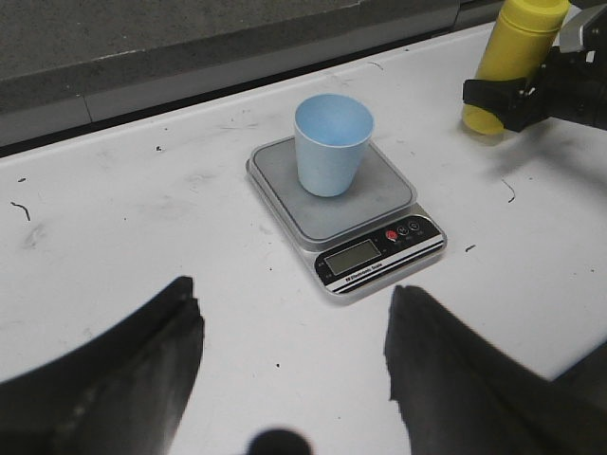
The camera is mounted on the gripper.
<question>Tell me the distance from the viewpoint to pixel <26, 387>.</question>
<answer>It's about 6.9 centimeters away.</answer>
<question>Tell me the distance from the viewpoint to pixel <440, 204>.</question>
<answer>It's about 53.3 centimeters away.</answer>
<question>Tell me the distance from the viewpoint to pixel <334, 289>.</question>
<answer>It's about 42.5 centimeters away.</answer>
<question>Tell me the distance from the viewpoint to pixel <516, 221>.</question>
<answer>It's about 52.4 centimeters away.</answer>
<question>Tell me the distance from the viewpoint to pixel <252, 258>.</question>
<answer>It's about 46.5 centimeters away.</answer>
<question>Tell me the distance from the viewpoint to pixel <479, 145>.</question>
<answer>It's about 60.4 centimeters away.</answer>
